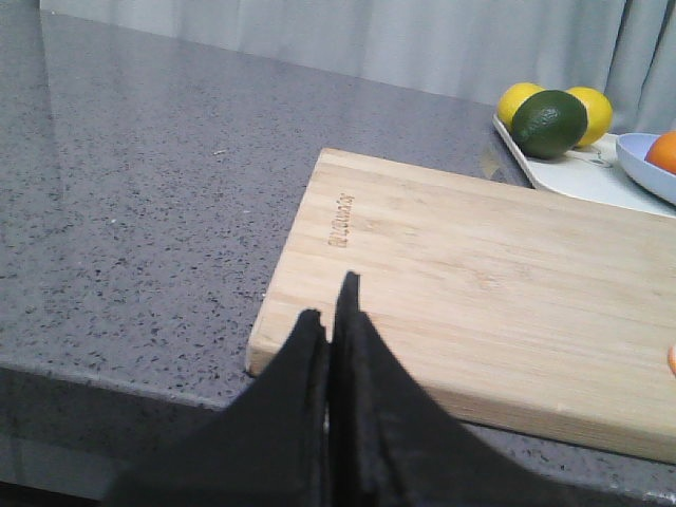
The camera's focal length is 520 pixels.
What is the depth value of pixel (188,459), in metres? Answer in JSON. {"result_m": 0.061}
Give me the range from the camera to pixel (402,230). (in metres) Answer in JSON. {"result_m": 0.300}
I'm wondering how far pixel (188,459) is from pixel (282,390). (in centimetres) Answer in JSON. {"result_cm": 2.3}
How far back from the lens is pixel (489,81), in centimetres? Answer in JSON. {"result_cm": 74.3}
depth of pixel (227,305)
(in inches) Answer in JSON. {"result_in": 9.3}
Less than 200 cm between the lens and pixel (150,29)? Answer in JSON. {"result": true}
